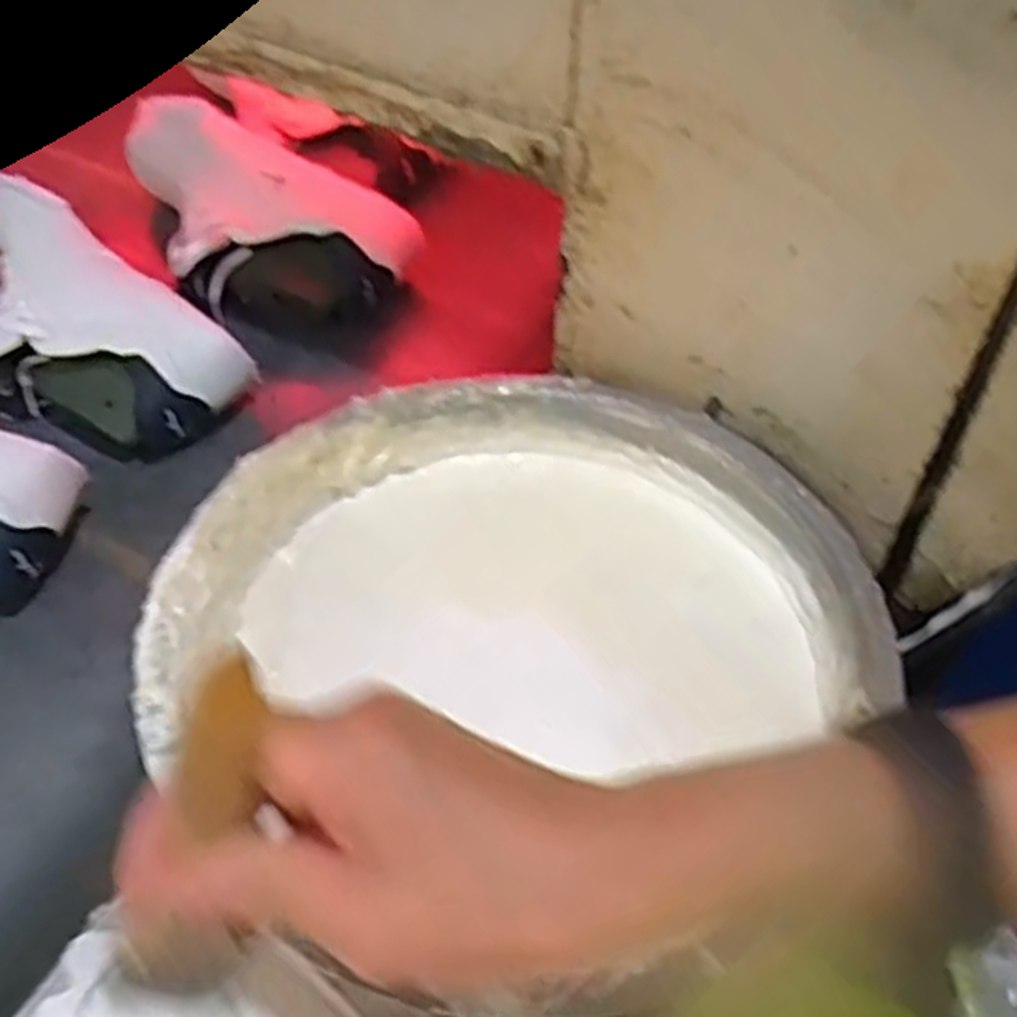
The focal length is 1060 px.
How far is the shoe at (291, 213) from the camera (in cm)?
83.8
